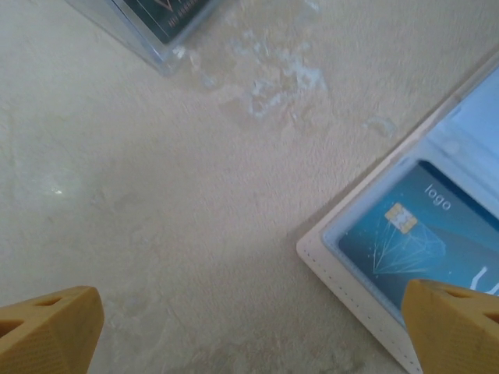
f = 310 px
Operator: If x-coordinates increased from the right edge toward the left edge, would the teal card located at <413, 226> have a higher x-coordinate than the dark card located at <168, 15>?
1) no
2) yes
Robot: 1
Operator: To bring the dark card located at <168, 15> horizontally closer to the teal card located at <413, 226>, is moving it leftward in the image the wrong way?
1) yes
2) no
Robot: 1
